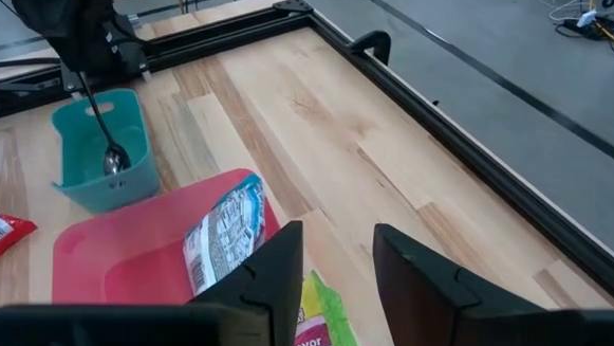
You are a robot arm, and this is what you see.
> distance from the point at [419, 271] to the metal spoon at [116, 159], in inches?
16.7 inches
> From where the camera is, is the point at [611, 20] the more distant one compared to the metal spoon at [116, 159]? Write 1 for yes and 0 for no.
1
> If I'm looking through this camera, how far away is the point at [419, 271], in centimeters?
7.1 centimeters
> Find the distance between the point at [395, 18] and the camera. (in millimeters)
2513 millimeters
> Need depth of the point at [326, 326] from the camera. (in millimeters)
215 millimeters
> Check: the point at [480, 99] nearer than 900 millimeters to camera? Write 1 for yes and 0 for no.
0
